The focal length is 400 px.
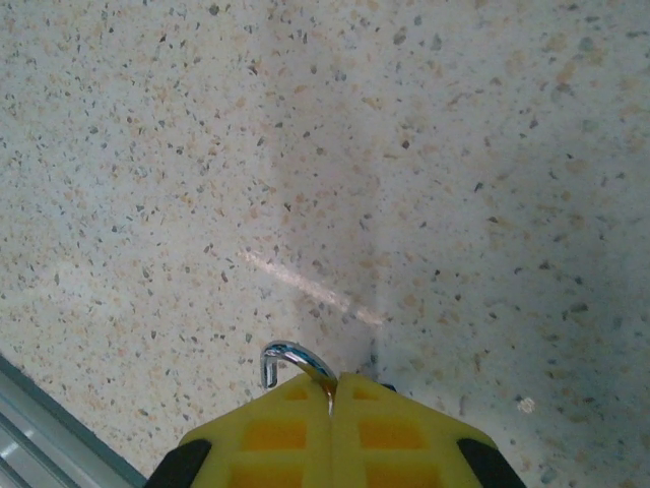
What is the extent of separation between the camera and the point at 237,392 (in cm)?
14.5

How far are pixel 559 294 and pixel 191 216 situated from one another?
0.382ft

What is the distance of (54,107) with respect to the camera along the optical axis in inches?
6.48

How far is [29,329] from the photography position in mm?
197

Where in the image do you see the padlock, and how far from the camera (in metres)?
(295, 358), 0.094 metres

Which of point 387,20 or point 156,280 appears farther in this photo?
point 156,280

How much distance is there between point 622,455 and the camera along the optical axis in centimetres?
9.6

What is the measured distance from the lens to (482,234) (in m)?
0.102

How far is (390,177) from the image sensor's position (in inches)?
4.33

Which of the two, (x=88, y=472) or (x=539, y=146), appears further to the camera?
(x=88, y=472)

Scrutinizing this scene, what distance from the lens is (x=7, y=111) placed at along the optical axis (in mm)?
178

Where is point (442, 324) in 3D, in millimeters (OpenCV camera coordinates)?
(32, 21, 110)

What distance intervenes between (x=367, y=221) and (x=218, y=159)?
5.6 centimetres

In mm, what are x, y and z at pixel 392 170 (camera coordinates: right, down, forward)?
(18, -21, 109)

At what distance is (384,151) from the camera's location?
109 mm

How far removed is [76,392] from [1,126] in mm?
129

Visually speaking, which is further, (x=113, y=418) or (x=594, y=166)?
(x=113, y=418)
